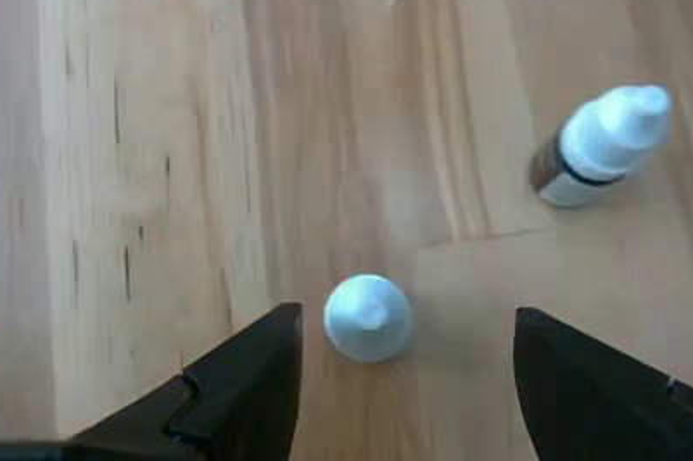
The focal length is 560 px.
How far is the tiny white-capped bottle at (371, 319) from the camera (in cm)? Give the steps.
True span ≈ 1.7 cm
Endpoints: (324, 319), (412, 319)
Apparent span = 412 - 324 = 88 px
Depth = focal length × true span / apparent span = 560 × 1.7 / 88 = 10.8 cm
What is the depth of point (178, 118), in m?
0.153
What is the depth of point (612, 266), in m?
0.148
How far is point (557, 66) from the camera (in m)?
0.159
